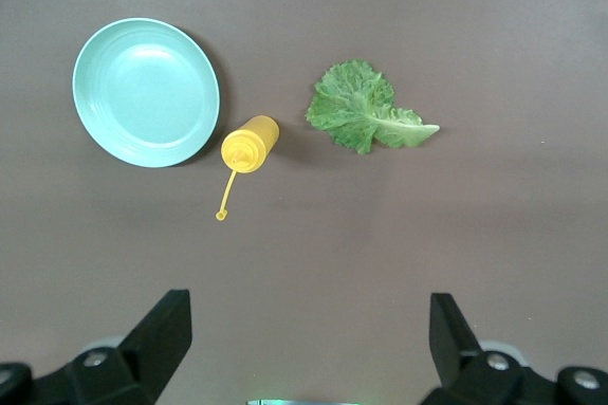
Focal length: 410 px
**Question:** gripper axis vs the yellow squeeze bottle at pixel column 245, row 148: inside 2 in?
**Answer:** No

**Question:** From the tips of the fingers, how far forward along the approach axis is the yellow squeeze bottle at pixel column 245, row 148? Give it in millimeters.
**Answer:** 271 mm

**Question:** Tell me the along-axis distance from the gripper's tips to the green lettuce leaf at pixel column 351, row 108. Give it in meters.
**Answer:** 0.397 m

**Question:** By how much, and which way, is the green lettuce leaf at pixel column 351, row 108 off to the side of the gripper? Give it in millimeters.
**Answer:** 29 mm to the right

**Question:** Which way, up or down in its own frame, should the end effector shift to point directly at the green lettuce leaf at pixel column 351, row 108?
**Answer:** Up

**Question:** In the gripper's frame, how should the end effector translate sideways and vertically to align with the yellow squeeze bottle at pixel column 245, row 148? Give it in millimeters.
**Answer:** 86 mm to the left and 33 mm up

